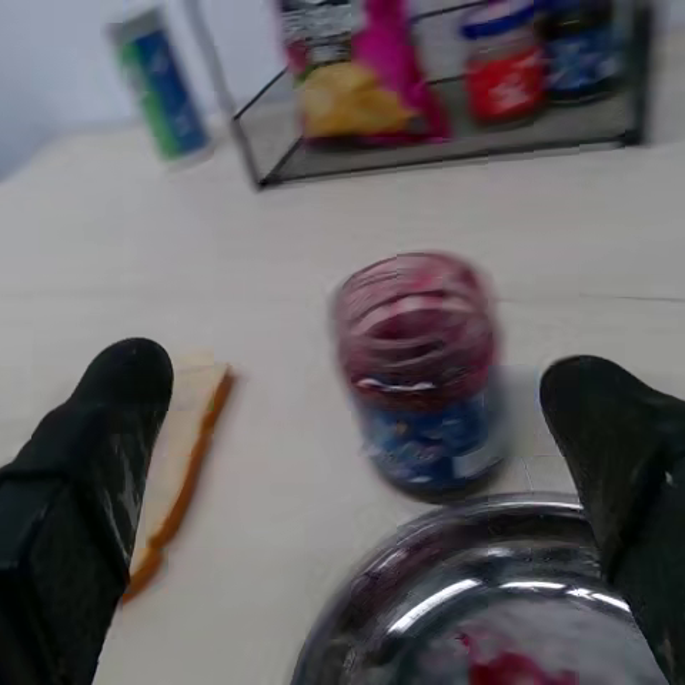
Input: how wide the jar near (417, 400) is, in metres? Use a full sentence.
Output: Edge to edge, the jar near (417, 400) spans 0.050 metres.
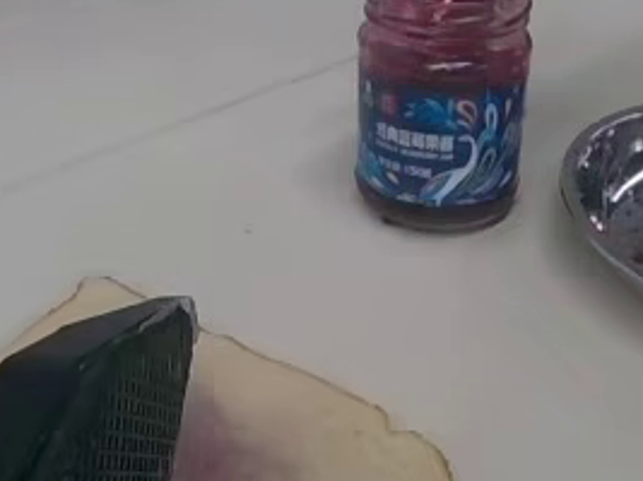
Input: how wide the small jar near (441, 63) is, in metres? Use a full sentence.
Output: Edge to edge, the small jar near (441, 63) spans 0.054 metres.
